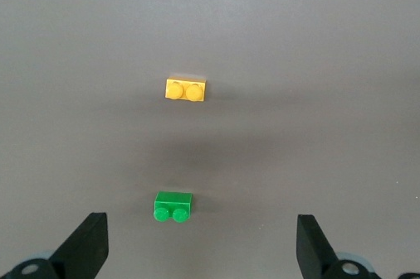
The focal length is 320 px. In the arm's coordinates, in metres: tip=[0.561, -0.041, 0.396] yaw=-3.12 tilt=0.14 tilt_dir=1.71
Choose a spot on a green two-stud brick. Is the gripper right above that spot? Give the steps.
Green two-stud brick: at (173, 205)
Where the gripper would land: (214, 83)
Gap right in the image ≈ -0.075 m
Gap up in the image ≈ -0.208 m
Image right, in the arm's axes = (cos(yaw), sin(yaw)) = (cos(-3.12), sin(-3.12)) = (-1.000, -0.022)
Image up, in the arm's axes = (-sin(yaw), cos(yaw)) = (0.022, -1.000)
Move = gap right × image right + gap up × image up = -0.075 × (-1.000, -0.022) + (-0.208) × (0.022, -1.000) = (0.070, 0.210) m
Target = tip + move = (0.561, -0.041) + (0.070, 0.210) = (0.631, 0.169) m
Length of the move = √(0.070² + 0.210²) = 0.221 m
Lined up (within 0.02 m)? 0.221 ≥ 0.02, so no
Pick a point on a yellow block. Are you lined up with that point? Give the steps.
Yellow block: at (187, 89)
Where the gripper would land: (214, 83)
Gap right in the image ≈ -0.042 m
Gap up in the image ≈ -0.002 m
Image right, in the arm's axes = (cos(yaw), sin(yaw)) = (cos(-3.12), sin(-3.12)) = (-1.000, -0.022)
Image up, in the arm's axes = (-sin(yaw), cos(yaw)) = (0.022, -1.000)
Move = gap right × image right + gap up × image up = -0.042 × (-1.000, -0.022) + (-0.002) × (0.022, -1.000) = (0.042, 0.003) m
Target = tip + move = (0.561, -0.041) + (0.042, 0.003) = (0.603, -0.038) m
Length of the move = √(0.042² + 0.003²) = 0.042 m
Lined up (within 0.02 m)? 0.042 ≥ 0.02, so no
